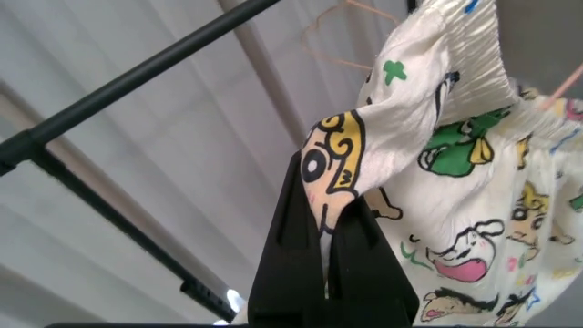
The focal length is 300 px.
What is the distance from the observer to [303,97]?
1.06m

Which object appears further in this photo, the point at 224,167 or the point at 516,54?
the point at 516,54

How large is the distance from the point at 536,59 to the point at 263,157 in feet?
4.37

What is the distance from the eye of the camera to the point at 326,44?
101.9 cm

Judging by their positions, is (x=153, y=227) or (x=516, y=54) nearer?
(x=153, y=227)

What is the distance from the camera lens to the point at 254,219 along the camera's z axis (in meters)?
1.15

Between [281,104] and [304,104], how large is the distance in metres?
0.09

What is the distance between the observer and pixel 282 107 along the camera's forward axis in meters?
1.04

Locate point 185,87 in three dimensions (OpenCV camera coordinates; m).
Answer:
(-0.286, -0.220, 0.819)

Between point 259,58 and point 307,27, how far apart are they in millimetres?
186

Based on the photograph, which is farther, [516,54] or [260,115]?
[516,54]

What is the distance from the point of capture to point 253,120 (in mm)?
1003

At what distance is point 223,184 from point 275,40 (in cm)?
50.8

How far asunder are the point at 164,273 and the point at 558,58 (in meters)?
1.83

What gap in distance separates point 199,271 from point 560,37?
1.75m

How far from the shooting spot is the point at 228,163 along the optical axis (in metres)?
1.01

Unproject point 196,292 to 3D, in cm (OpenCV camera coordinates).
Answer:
(-19.0, 26.1, 60.8)

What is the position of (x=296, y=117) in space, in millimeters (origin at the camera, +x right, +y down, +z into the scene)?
(29, -180, 1081)

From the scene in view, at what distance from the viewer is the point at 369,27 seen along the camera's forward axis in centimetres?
105.6

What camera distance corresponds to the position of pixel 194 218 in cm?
102.3

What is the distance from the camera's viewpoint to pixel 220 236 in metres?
1.11
